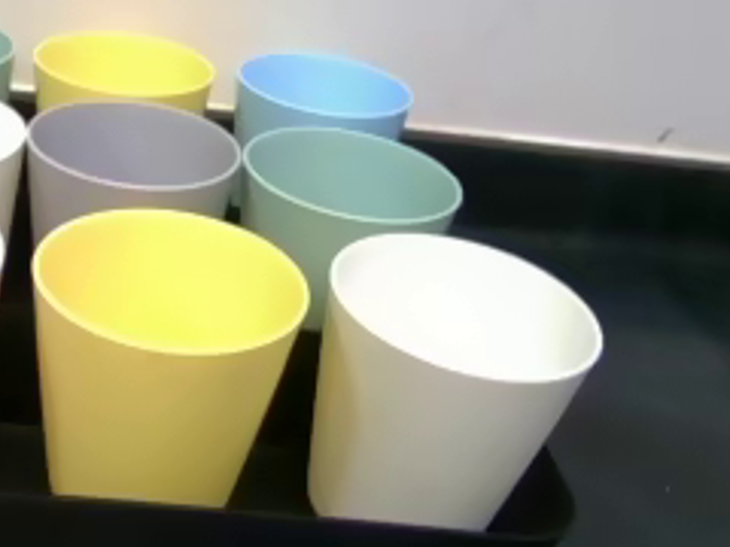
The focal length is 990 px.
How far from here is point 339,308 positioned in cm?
27.7

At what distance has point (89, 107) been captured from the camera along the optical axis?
1.171 feet

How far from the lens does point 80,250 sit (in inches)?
11.22

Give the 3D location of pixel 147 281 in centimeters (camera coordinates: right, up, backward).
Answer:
(-6.8, -0.2, -30.4)

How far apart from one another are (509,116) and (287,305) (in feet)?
1.070

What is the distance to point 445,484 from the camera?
283 mm

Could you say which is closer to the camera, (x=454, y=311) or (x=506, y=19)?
(x=454, y=311)

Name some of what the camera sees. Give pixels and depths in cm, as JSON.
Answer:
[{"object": "black plastic tray", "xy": [86, 533], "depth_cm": 25.7}]

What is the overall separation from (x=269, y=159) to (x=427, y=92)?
209 mm

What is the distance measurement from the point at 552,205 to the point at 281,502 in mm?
304

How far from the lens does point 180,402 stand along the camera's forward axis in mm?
252

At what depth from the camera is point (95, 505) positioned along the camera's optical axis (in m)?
0.250

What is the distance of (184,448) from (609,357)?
26.1cm

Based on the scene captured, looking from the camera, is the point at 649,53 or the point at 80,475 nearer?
the point at 80,475

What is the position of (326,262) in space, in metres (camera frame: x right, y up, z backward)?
(-0.014, 0.003, -0.348)

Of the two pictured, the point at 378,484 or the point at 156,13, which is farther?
the point at 156,13

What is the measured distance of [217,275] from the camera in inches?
12.02

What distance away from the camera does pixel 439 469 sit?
28.0 centimetres
